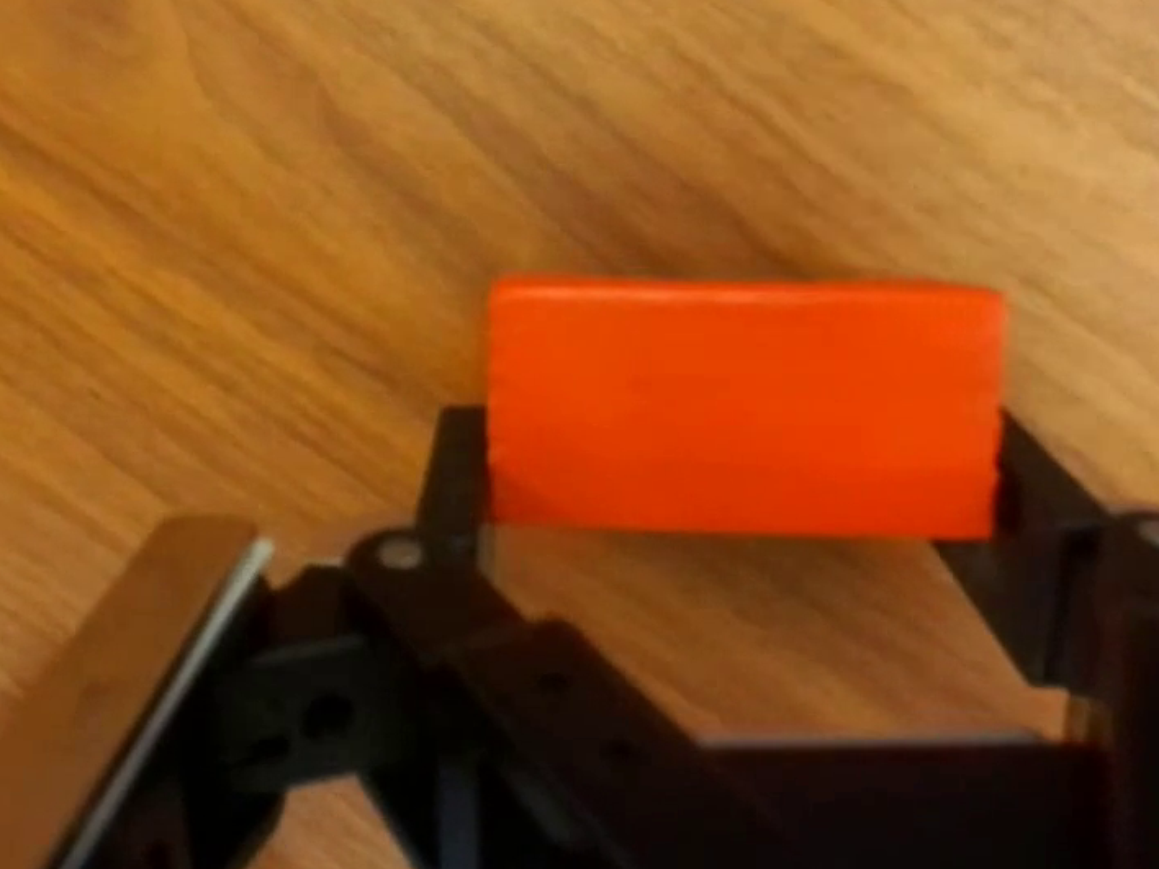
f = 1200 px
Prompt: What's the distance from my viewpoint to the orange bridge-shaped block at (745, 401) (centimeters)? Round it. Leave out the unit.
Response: 15

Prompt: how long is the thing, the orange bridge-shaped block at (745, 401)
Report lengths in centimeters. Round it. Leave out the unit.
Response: 6

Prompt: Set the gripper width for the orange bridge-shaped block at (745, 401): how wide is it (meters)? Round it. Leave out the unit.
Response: 0.03

